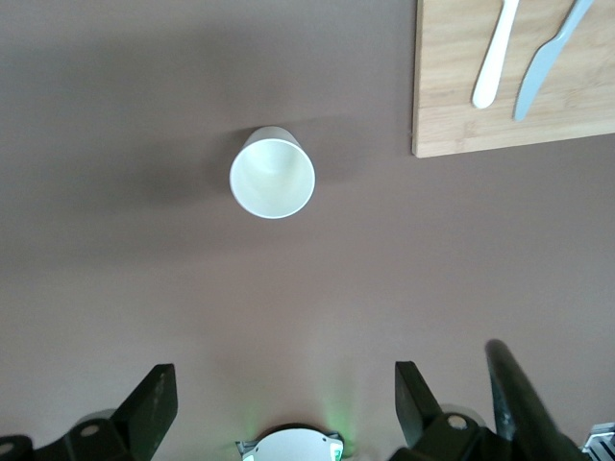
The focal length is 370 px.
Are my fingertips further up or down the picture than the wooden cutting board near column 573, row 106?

down

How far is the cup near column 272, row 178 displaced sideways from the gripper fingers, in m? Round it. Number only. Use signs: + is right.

-0.03

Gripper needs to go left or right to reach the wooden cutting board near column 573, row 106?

right

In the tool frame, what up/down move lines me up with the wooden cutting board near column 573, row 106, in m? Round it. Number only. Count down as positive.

-0.17

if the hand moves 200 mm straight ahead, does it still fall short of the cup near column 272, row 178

yep

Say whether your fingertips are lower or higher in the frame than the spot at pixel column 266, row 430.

higher

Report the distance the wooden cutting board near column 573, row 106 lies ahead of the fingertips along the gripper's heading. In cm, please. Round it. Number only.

25

